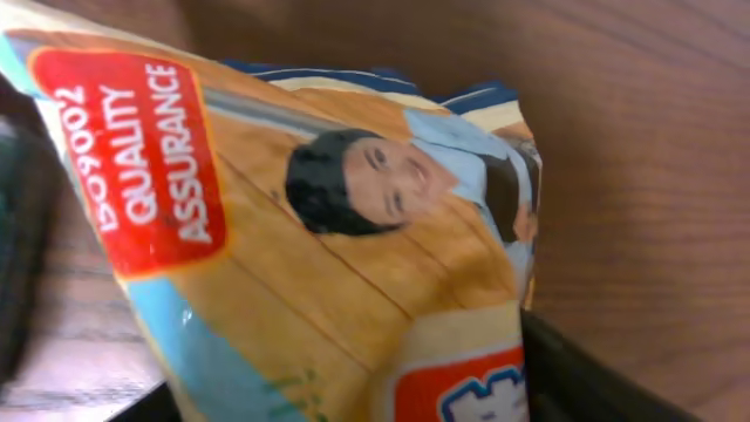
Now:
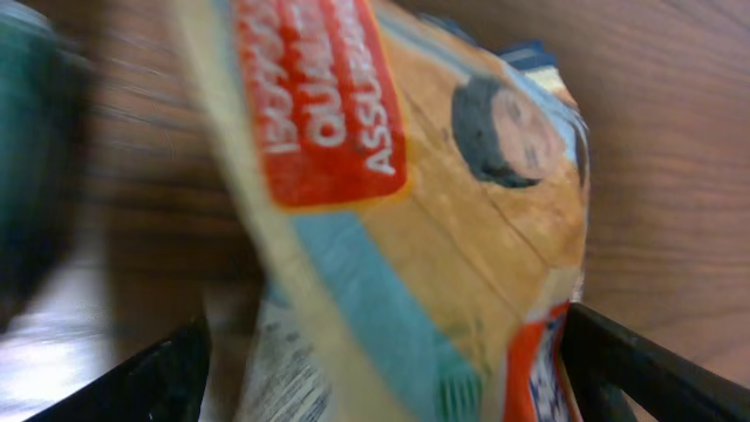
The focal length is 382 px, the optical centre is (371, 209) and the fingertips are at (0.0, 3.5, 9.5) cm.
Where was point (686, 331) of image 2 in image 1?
[682, 368]
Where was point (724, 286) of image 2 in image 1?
[725, 318]
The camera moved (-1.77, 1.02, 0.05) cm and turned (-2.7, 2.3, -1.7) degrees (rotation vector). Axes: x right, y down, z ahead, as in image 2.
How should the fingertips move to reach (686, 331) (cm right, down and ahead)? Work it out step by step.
Same point in image 1: (682, 368)
Lens distortion: small
Without the rotation = (682, 368) rotated by (2.7, -2.3, 1.7) degrees = (648, 351)
Disparity in x = 648 - 686 = -38 px
Pixels from centre = 648 - 371 = 277 px
Depth = (focal length * move right - pixels from centre * move ahead) / disparity = (382 * (-1.77) - 277 * 0.05) / (-38) = (-676.14 - 13.85) / (-38) = -689.99 / (-38) = 18.2 cm
Right of the camera: about 15.2 cm
Down from the camera: about 5.9 cm
Offset = (right, down, depth) - fingertips = (15.2, 5.9, 18.2) - (0.0, 3.5, 9.5) = (15.2, 2.4, 8.7) cm
Is that point where the fingertips would close? no
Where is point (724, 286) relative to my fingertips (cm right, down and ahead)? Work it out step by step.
Same point in image 1: (725, 318)
Lens distortion: small
Without the rotation = (725, 318) rotated by (2.7, -2.3, 1.7) degrees = (690, 305)
Disparity in x = 690 - 724 = -34 px
Pixels from centre = 690 - 371 = 319 px
Depth = (focal length * move right - pixels from centre * move ahead) / disparity = (382 * (-1.77) - 319 * 0.05) / (-34) = (-676.14 - 15.95) / (-34) = -692.09 / (-34) = 20.4 cm
Right of the camera: about 19.1 cm
Down from the camera: about 4.2 cm
Offset = (right, down, depth) - fingertips = (19.1, 4.2, 20.4) - (0.0, 3.5, 9.5) = (19.1, 0.7, 10.9) cm
Is that point where the fingertips would close? no
